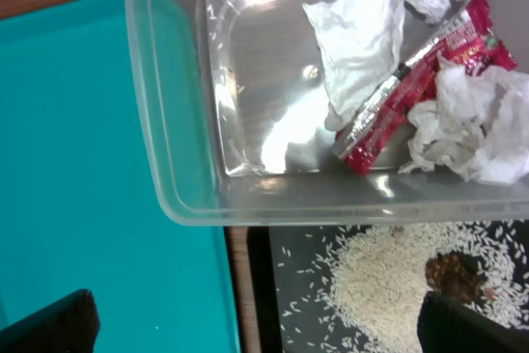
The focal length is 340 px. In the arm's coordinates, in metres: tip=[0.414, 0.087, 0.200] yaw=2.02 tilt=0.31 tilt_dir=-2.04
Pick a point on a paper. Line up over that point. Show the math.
Paper: at (483, 135)
Where the gripper would land: (292, 211)
Error right in the picture ≈ 0.108 m
Error up in the picture ≈ 0.046 m
Picture right, in the arm's axes = (cos(yaw), sin(yaw)) = (cos(2.02), sin(2.02)) = (-0.434, 0.901)
Picture up, in the arm's axes = (-sin(yaw), cos(yaw)) = (-0.901, -0.434)
Move = error right × picture right + error up × picture up = 0.108 × (-0.434, 0.901) + 0.046 × (-0.901, -0.434) = (-0.088, 0.077) m
Target = tip + move = (0.414, 0.087) + (-0.088, 0.077) = (0.326, 0.164) m
Distance to move = √((-0.088)² + 0.077²) = 0.117 m
Lined up before moving (within 0.02 m)? 0.117 ≥ 0.02, so no
